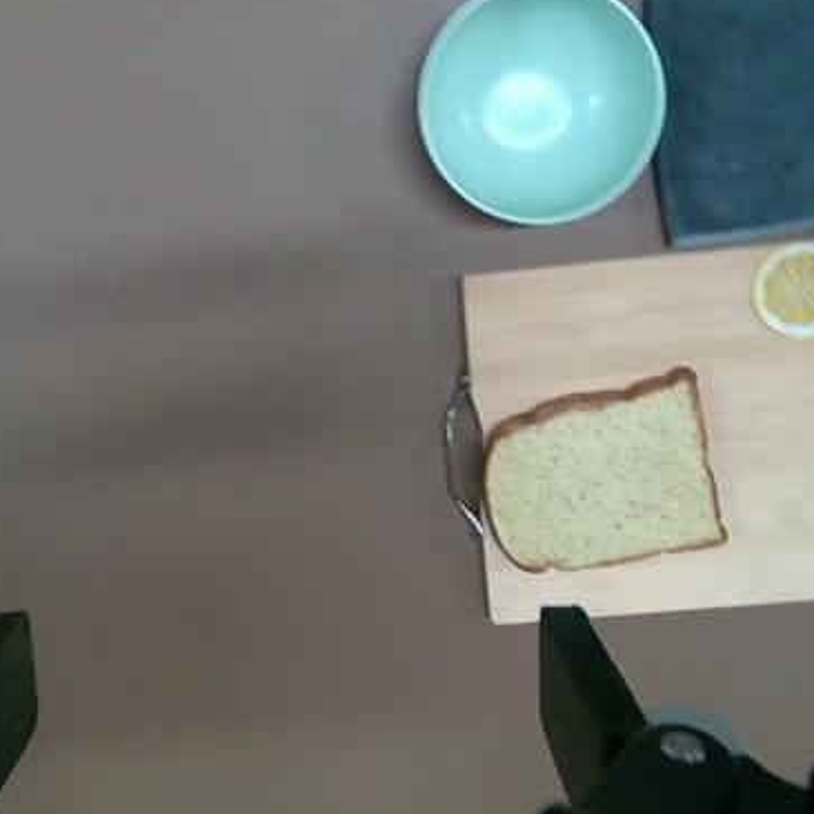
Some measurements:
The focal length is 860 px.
In which direction and by how much should the end effector translate sideways to align with the cutting board located at (550, 332)? Give it in cm. right by 14.2
gripper pushed 63cm where it points... still short of the cutting board located at (550, 332)? No.
Does the end effector need a leftward or rightward shift to align with the bread located at (594, 477)? right
Is the gripper going to be short of the bread located at (594, 477) even after moving 60cm in the direction it points? No.
